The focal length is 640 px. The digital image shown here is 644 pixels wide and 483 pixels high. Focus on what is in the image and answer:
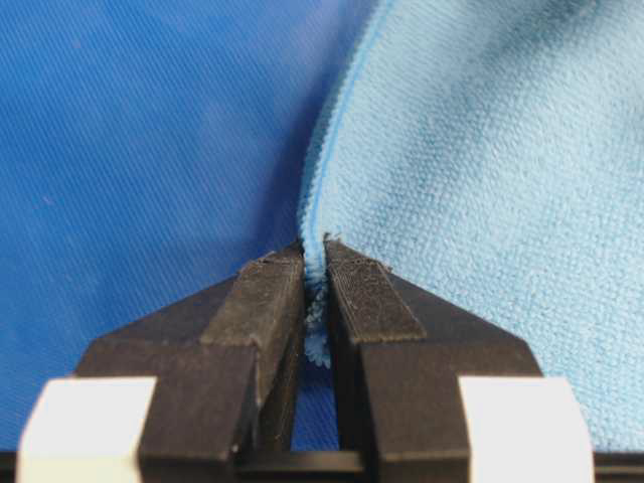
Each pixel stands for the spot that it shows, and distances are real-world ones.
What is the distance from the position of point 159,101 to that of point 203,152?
0.063ft

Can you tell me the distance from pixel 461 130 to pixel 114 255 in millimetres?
90

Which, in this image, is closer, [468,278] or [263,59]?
[468,278]

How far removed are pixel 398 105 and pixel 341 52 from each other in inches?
0.87

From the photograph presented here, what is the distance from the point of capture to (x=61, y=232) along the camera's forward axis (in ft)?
0.516

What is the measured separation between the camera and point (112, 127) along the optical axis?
0.541 feet

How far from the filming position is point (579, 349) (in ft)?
0.301

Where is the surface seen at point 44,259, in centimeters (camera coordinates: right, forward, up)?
(-6.5, 15.5, -0.5)

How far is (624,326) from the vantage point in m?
0.100

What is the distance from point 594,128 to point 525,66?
2.2 centimetres

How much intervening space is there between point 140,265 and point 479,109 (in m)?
0.090

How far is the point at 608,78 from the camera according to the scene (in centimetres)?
15.8

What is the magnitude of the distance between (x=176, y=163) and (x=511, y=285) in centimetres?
8.6

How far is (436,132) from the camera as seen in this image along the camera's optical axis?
0.157 metres

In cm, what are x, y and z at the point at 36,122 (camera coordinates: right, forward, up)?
(-7.1, 16.5, 3.0)

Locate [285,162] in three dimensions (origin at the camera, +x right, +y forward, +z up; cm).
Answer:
(-0.6, 16.0, 1.9)

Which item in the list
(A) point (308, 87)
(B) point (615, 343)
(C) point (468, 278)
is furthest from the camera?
(A) point (308, 87)

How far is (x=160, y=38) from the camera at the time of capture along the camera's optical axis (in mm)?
171

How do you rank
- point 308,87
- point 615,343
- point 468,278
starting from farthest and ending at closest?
point 308,87, point 468,278, point 615,343

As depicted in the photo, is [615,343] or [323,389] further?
[323,389]

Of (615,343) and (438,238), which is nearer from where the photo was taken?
(615,343)

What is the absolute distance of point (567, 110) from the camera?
0.155 m

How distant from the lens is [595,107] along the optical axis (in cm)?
15.7
